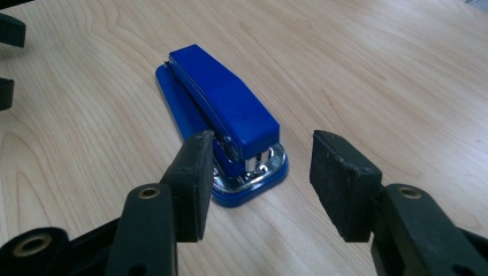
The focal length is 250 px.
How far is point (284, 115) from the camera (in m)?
0.202
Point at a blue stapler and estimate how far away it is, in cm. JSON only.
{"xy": [214, 104], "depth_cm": 13.6}
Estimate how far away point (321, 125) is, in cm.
19.8
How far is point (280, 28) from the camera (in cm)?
26.2
